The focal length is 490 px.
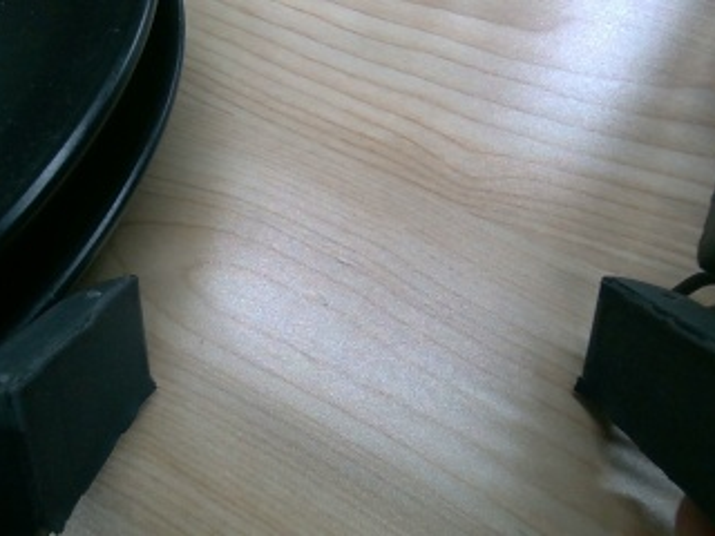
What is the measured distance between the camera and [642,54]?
0.484 ft

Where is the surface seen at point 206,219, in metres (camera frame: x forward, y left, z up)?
(0.114, 0.036, 0.011)

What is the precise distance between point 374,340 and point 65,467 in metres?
0.060

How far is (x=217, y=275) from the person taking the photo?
107mm

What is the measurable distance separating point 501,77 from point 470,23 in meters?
0.024

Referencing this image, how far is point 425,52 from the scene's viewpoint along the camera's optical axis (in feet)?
0.473

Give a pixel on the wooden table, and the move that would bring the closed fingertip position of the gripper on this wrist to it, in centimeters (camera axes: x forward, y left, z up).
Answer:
(389, 202), offset (0.6, -0.7, 2.2)

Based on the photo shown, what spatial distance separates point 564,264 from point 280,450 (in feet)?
0.243

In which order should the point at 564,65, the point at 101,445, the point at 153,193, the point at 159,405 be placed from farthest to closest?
the point at 564,65 > the point at 153,193 > the point at 159,405 > the point at 101,445

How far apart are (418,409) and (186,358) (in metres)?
0.048

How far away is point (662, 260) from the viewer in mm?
115

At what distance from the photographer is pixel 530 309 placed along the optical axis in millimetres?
108

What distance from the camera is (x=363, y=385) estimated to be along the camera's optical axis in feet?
0.322

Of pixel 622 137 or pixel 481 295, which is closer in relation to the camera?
pixel 481 295

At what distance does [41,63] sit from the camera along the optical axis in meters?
0.108

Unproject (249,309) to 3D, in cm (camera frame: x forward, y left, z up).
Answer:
(10.4, 2.4, -0.9)

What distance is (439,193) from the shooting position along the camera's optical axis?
0.396ft

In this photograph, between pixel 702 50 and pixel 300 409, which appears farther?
pixel 702 50
